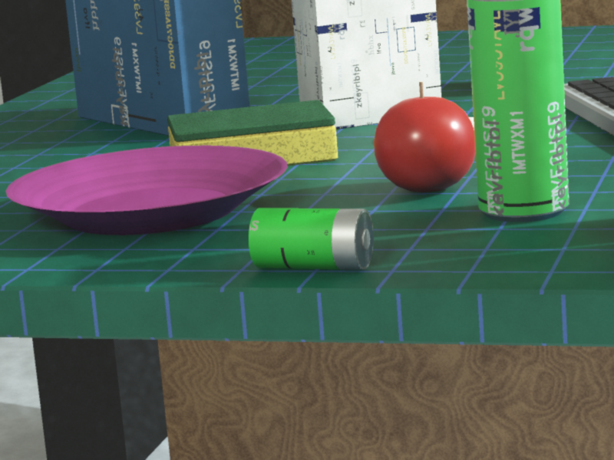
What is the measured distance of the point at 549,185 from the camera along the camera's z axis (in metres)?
1.054

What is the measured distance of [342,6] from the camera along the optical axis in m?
1.341

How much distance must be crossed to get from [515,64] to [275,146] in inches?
10.17

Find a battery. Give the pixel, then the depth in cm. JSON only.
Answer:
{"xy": [311, 238], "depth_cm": 97.9}

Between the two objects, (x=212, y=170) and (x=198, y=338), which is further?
(x=212, y=170)

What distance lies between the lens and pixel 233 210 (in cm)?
114.3

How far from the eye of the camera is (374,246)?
3.392 feet

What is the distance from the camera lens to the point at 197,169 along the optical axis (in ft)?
3.965

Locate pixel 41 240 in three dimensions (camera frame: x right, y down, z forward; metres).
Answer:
(-0.161, 0.006, 1.107)

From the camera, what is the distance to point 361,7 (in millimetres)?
1346

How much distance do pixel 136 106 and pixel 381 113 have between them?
19.2 cm

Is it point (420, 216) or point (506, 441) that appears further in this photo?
point (506, 441)

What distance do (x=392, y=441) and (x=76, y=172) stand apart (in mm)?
799

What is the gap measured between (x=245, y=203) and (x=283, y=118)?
12.0 centimetres

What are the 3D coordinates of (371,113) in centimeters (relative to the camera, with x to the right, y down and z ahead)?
(4.8, -8.7, 136.6)

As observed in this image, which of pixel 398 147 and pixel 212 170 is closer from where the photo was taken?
pixel 398 147

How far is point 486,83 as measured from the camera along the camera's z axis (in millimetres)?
1044

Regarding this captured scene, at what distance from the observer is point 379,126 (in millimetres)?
1139
